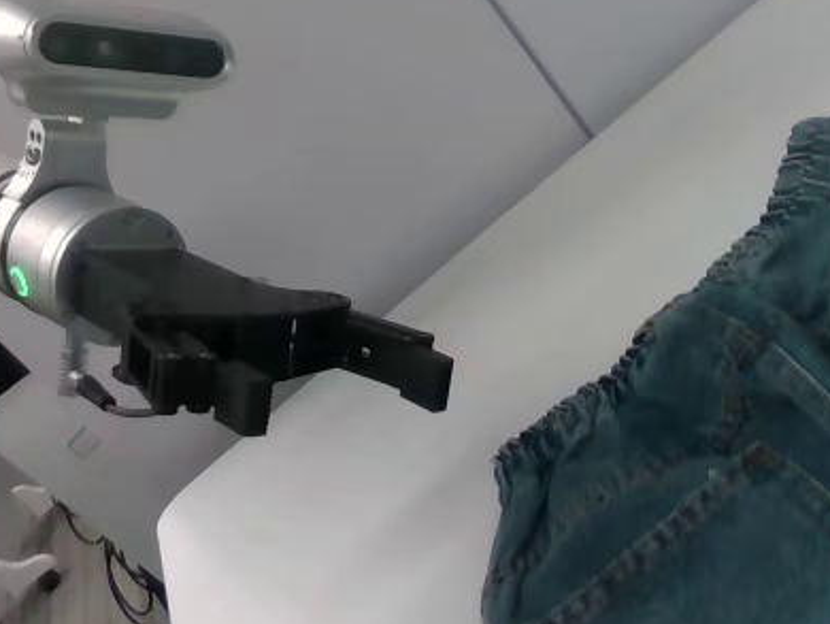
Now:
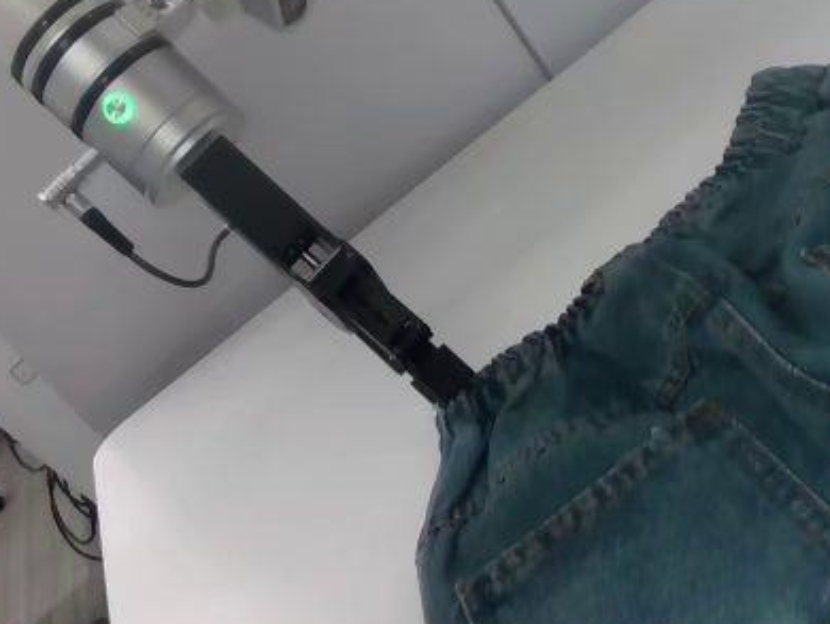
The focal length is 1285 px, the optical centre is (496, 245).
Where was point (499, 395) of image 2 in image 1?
[556, 444]
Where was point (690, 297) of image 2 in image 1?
[741, 342]
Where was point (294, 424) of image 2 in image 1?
[354, 482]
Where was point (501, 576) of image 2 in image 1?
[566, 621]
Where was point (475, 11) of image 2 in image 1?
[517, 75]
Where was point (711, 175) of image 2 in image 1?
[757, 224]
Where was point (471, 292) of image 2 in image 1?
[523, 347]
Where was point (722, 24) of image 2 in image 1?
[760, 78]
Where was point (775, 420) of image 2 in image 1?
out of view
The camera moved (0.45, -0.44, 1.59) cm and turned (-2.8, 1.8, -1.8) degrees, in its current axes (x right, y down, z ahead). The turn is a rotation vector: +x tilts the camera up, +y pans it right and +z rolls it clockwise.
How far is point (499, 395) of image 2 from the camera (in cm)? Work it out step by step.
Match in image 1: (556, 444)
Lens distortion: small
Corrected for the turn = (556, 444) rotated by (2.8, -1.8, 1.8) degrees = (510, 381)
Shift in y = 381 - 395 = -14 px
Pixels from centre = 381 - 245 = 136 px
Depth = (focal length * move down - pixels from centre * move ahead) / shift = (1285 * (-0.44) - 136 * 1.59) / (-14) = (-565.4 - 216.24) / (-14) = -781.64 / (-14) = 55.8 cm
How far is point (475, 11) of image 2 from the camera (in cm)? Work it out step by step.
Match in image 1: (517, 75)
Lens distortion: small
Corrected for the turn = (517, 75) rotated by (2.8, -1.8, 1.8) degrees = (483, 11)
Shift in x = 483 - 475 = 8 px, too small to triangulate
Depth by eye ~ 87.3 cm
